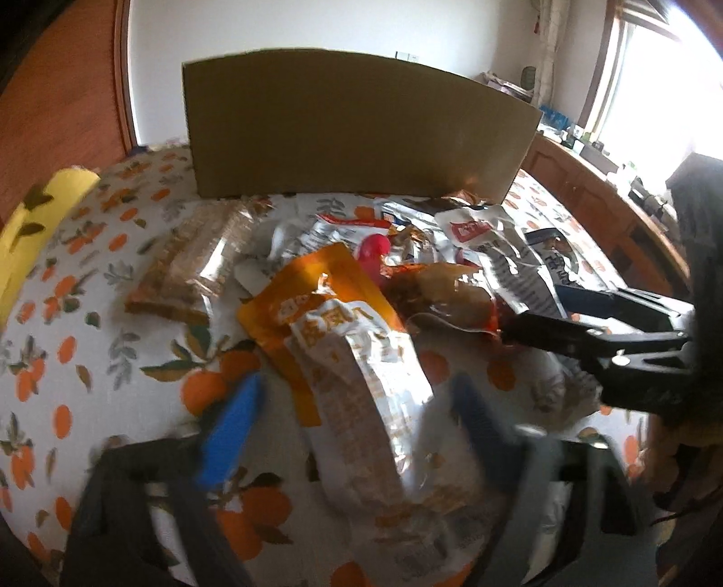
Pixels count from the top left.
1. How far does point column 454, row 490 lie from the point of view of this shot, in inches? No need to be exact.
3in
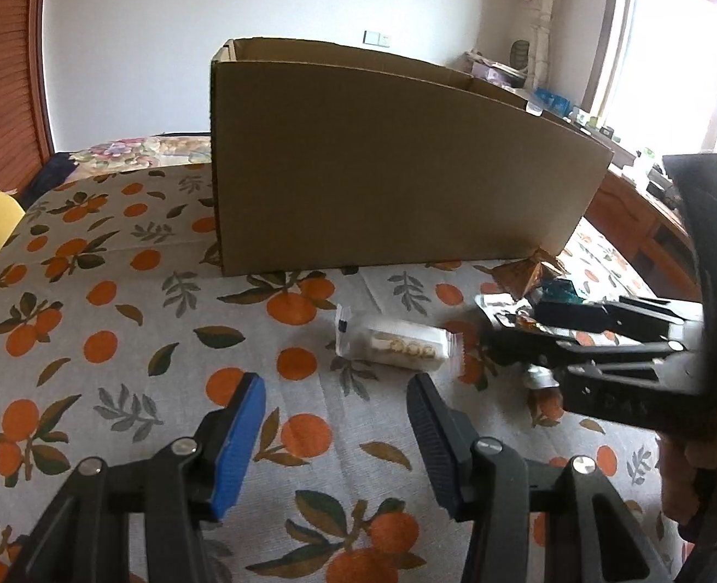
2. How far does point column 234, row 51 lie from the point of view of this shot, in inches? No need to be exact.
10in
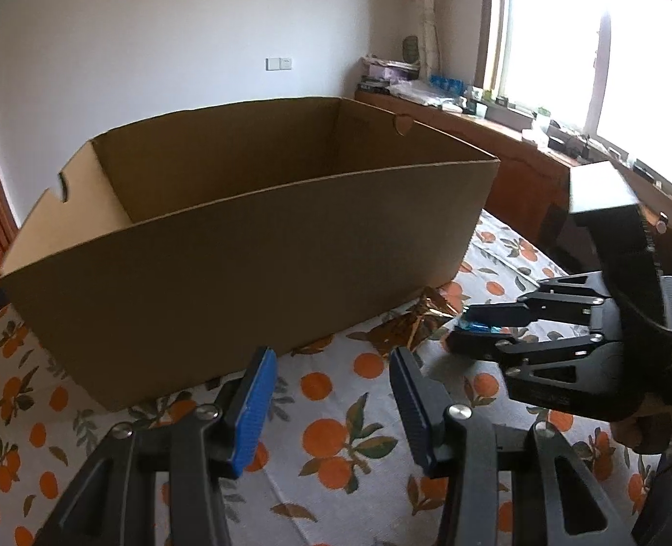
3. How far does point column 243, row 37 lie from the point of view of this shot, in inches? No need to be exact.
51in
